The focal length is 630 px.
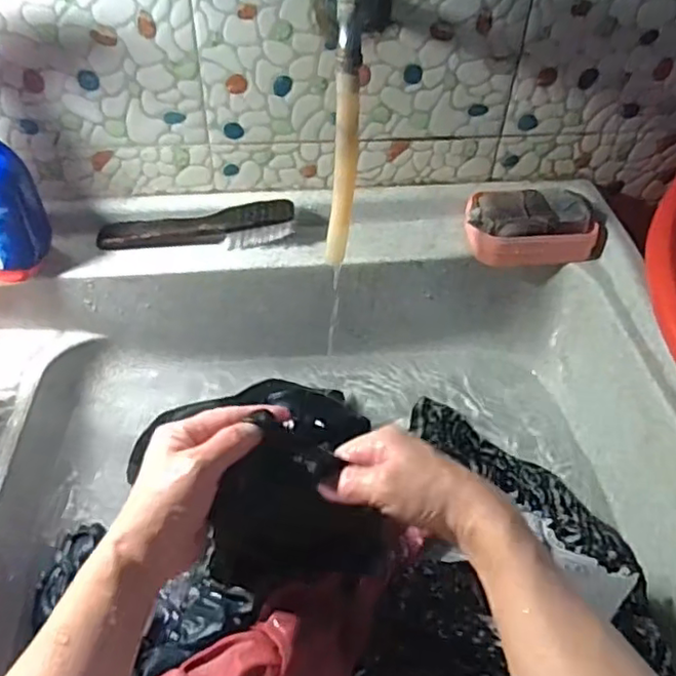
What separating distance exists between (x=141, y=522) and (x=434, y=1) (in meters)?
0.476

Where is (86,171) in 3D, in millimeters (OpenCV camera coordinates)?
(-251, -166, 627)

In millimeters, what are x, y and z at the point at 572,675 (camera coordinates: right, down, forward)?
(122, 175, 333)

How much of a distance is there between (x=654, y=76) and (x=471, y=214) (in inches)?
8.65

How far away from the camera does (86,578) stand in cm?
37.0

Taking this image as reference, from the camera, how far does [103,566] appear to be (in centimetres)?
37.3

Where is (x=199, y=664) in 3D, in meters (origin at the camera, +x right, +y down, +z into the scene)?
(-0.105, 0.247, 0.486)

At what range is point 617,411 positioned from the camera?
0.597m

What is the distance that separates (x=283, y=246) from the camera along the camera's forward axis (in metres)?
0.649

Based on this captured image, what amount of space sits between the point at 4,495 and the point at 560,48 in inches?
24.66

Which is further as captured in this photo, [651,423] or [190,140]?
[190,140]

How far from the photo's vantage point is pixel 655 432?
1.768 feet

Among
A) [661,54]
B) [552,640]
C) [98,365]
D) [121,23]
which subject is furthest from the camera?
[98,365]

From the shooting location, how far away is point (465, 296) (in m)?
0.681

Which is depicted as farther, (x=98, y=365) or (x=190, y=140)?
(x=98, y=365)

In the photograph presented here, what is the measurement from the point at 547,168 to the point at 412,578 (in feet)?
1.446

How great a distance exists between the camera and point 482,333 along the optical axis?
2.406 ft

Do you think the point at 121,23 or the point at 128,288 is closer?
the point at 121,23

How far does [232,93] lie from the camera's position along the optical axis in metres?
0.584

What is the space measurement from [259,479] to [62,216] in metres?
0.334

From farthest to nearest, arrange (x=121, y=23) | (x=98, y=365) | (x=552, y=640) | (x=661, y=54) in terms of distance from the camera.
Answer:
(x=98, y=365) → (x=661, y=54) → (x=121, y=23) → (x=552, y=640)

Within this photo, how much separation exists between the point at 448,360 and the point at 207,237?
30.8 centimetres

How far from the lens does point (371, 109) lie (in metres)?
0.607
